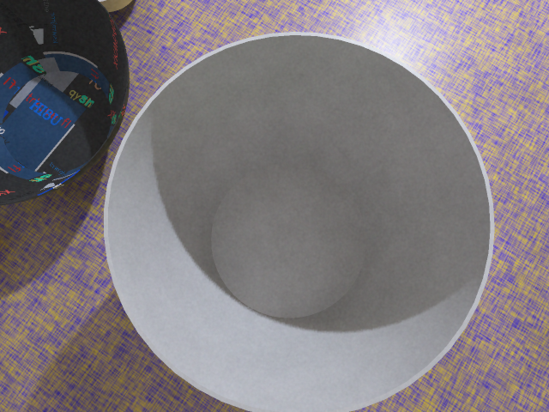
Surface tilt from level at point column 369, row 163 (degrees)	75
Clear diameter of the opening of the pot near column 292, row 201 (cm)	21.8
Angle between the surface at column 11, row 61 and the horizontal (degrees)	54
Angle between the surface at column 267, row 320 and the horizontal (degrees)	68
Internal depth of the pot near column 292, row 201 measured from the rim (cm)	17.2
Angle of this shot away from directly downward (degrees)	11
